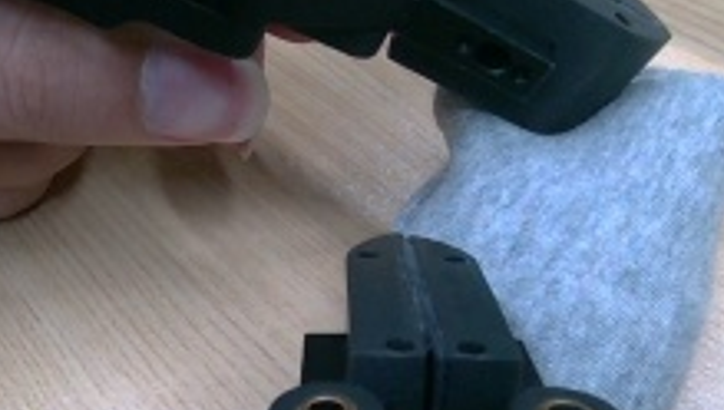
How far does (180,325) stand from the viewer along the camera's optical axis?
0.439 feet

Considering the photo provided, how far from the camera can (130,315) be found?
13.7cm

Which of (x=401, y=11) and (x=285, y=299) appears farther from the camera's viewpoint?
(x=285, y=299)

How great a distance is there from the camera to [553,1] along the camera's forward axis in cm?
9.5

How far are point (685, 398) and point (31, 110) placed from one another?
0.112m

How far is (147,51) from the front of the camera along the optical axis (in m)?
0.109

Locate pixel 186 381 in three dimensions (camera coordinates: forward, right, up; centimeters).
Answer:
(12.6, -3.1, -3.2)

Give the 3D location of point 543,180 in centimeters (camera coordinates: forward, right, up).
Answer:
(10.0, 2.5, 0.3)

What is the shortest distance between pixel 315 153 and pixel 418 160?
0.90 inches

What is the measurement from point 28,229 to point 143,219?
0.087 ft

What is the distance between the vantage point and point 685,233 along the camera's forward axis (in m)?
0.095

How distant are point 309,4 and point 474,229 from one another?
3.8cm

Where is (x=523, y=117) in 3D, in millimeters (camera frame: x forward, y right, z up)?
(104, 23, 12)

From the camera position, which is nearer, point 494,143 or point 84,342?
point 494,143

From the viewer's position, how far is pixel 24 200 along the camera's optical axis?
0.509 ft

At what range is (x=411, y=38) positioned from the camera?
108mm

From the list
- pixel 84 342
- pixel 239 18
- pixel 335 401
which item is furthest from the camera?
pixel 84 342

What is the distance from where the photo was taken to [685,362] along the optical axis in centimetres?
9.1

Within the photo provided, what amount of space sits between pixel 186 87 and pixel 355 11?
0.028 meters

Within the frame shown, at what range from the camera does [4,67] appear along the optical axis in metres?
0.106

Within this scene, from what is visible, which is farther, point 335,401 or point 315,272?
point 315,272

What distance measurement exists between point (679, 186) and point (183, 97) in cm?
7.2

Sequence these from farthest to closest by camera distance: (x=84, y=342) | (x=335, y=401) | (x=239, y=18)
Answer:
(x=84, y=342), (x=239, y=18), (x=335, y=401)
